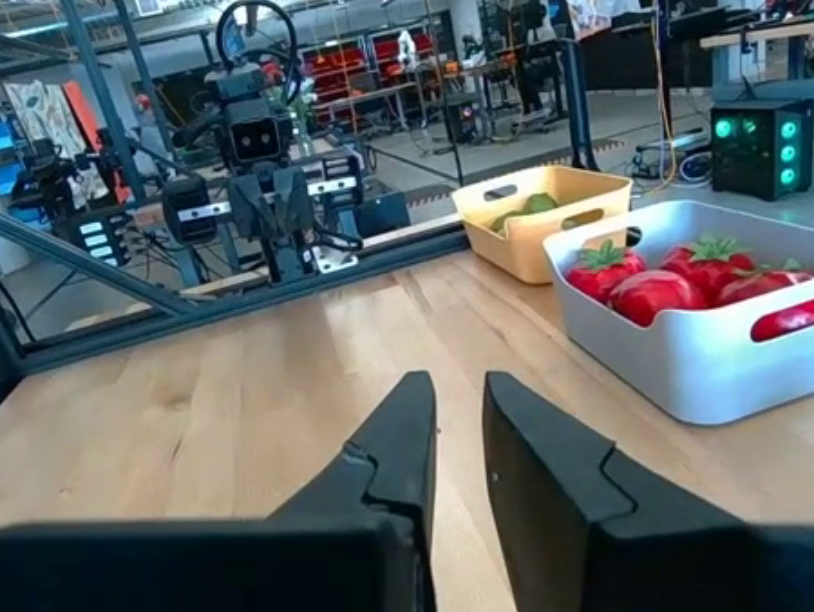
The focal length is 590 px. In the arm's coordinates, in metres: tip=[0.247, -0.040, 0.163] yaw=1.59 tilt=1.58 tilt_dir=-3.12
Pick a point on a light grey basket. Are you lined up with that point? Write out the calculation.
Light grey basket: at (711, 375)
Going straight down, the gripper lands: below the picture
Gap right in the picture: about 0.141 m
Gap up in the picture: about 0.200 m
Picture right, in the arm's axes = (cos(yaw), sin(yaw)) = (cos(1.59), sin(1.59)) = (-0.019, 1.000)
Picture up, in the arm's axes = (-sin(yaw), cos(yaw)) = (-1.000, -0.019)
Move = gap right * picture right + gap up * picture up = 0.141 * (-0.019, 1.000) + 0.200 * (-1.000, -0.019) = (-0.203, 0.137) m
Target = tip + move = (0.247, -0.040) + (-0.203, 0.137) = (0.044, 0.097) m
Length of the move = sqrt((-0.203)^2 + 0.137^2) = 0.245 m
Lined up (within 0.02 m)? 0.245 >= 0.02, so no
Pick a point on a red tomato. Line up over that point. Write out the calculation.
Red tomato: at (655, 290)
Going straight down, the gripper lands: below the picture
Gap right in the picture: about 0.137 m
Gap up in the picture: about 0.265 m
Picture right, in the arm's axes = (cos(yaw), sin(yaw)) = (cos(1.59), sin(1.59)) = (-0.019, 1.000)
Picture up, in the arm's axes = (-sin(yaw), cos(yaw)) = (-1.000, -0.019)
Move = gap right * picture right + gap up * picture up = 0.137 * (-0.019, 1.000) + 0.265 * (-1.000, -0.019) = (-0.268, 0.132) m
Target = tip + move = (0.247, -0.040) + (-0.268, 0.132) = (-0.021, 0.092) m
Length of the move = sqrt((-0.268)^2 + 0.132^2) = 0.299 m
Lined up before moving (within 0.02 m)? 0.299 >= 0.02, so no
